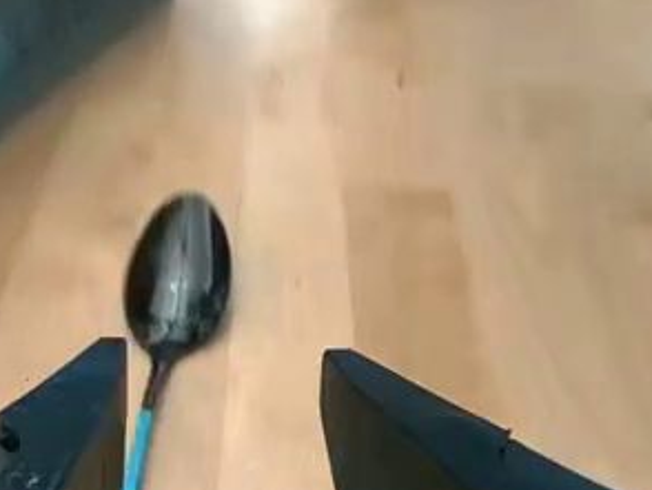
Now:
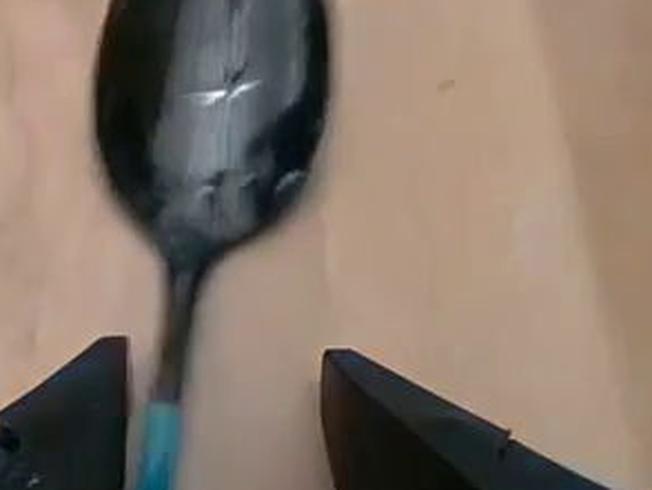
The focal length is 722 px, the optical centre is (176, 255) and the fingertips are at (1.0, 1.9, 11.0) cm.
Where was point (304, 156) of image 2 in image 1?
[215, 313]
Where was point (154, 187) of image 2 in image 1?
[146, 324]
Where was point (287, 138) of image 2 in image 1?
[204, 304]
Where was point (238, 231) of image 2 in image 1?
[182, 345]
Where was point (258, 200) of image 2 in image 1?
[191, 331]
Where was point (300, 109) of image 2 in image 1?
[210, 292]
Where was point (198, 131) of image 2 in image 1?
[167, 301]
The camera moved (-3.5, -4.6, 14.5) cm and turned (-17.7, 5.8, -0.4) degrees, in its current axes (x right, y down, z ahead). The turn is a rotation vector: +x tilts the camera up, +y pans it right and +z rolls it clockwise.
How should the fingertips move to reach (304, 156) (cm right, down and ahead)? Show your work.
Match in image 1: (215, 313)
Lens distortion: small
With the camera's turn undone = (215, 313) rotated by (17.7, -5.8, 0.4) degrees = (142, 87)
Shift in x = 142 - 304 = -162 px
Pixels from centre = 142 - 176 = -34 px
Depth = (focal length * move right - pixels from centre * move ahead) / shift = (722 * (-3.5) - (-34) * 14.5) / (-162) = (-2527 - (-493)) / (-162) = -2034 / (-162) = 12.6 cm
Right of the camera = (x - centre x) * depth / focal length = (304 - 176) * 12.6 / 722 = 2.2 cm
Down from the camera = (y - centre y) * depth / focal length = (156 - 255) * 12.6 / 722 = -1.7 cm
Offset = (right, down, depth) - fingertips = (2.2, -1.7, 12.6) - (1.0, 1.9, 11.0) = (1.2, -3.6, 1.6) cm
Is that point where the fingertips would close? no
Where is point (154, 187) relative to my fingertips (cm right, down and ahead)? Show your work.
Match in image 1: (146, 324)
Lens distortion: small
With the camera's turn undone = (146, 324) rotated by (17.7, -5.8, 0.4) degrees = (71, 97)
Shift in y = 97 - 187 = -90 px
Pixels from centre = 97 - 255 = -158 px
Depth = (focal length * move down - pixels from centre * move ahead) / shift = (722 * (-4.6) - (-158) * 14.5) / (-90) = (-3321.2 - (-2291)) / (-90) = -1030.2 / (-90) = 11.4 cm
Right of the camera = (x - centre x) * depth / focal length = (154 - 176) * 11.4 / 722 = -0.3 cm
Down from the camera = (y - centre y) * depth / focal length = (187 - 255) * 11.4 / 722 = -1.1 cm
Offset = (right, down, depth) - fingertips = (-0.3, -1.1, 11.4) - (1.0, 1.9, 11.0) = (-1.3, -3.0, 0.4) cm
Is that point where the fingertips would close? no
